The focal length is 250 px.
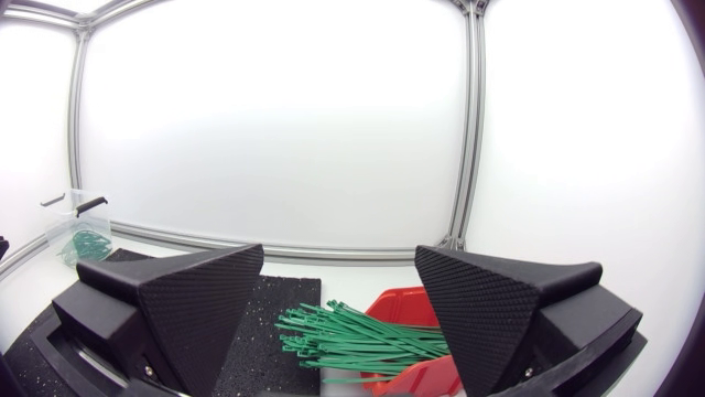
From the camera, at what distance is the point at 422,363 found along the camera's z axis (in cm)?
20.6

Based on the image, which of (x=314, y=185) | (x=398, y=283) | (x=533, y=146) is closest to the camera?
(x=533, y=146)

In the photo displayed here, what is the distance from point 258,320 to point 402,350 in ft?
0.833

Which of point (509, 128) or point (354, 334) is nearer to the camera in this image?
point (354, 334)

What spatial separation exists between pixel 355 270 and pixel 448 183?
1.114ft

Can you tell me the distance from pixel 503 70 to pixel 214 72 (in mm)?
704

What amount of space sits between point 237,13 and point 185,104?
10.77 inches

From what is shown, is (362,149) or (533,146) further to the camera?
(362,149)

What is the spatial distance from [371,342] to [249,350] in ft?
0.632

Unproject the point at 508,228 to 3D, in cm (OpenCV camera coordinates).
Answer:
(36.2, 9.3, 45.5)

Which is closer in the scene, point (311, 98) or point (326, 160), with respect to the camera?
point (311, 98)

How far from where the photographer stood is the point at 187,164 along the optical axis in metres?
0.584

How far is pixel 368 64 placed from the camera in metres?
0.555

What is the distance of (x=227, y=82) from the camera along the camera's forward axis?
21.26 inches

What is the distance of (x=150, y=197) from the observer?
598mm

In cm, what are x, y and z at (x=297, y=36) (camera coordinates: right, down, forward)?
(-10.7, -36.0, 52.4)

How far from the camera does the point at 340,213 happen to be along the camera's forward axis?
0.642 metres

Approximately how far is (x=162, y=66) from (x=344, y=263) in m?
0.744

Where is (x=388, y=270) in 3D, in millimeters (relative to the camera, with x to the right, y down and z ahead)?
(119, 218, 613)

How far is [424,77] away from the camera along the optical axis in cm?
57.0

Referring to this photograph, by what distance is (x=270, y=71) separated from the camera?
1.780 ft

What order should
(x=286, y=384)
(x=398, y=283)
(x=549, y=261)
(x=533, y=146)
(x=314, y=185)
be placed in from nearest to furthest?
(x=286, y=384), (x=549, y=261), (x=533, y=146), (x=398, y=283), (x=314, y=185)

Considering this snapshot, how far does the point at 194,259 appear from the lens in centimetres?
6.2
